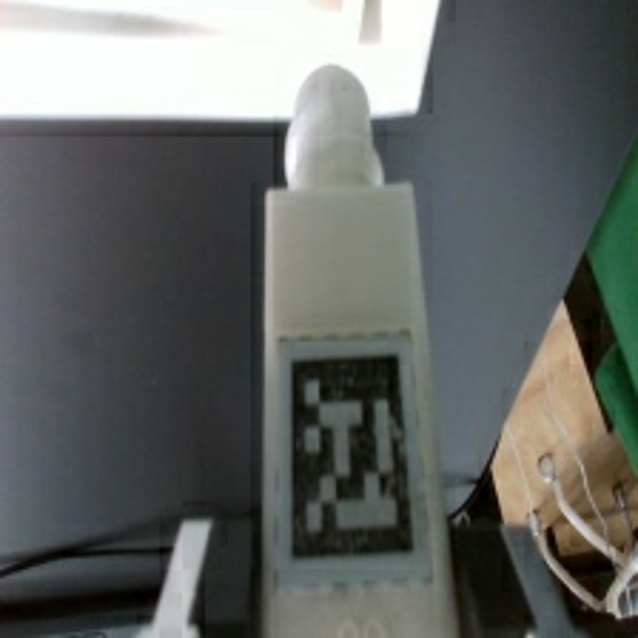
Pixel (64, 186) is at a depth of 9 inches.
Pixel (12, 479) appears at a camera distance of 13 inches.
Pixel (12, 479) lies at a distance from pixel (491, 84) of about 14 inches.
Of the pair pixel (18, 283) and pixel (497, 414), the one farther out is pixel (497, 414).
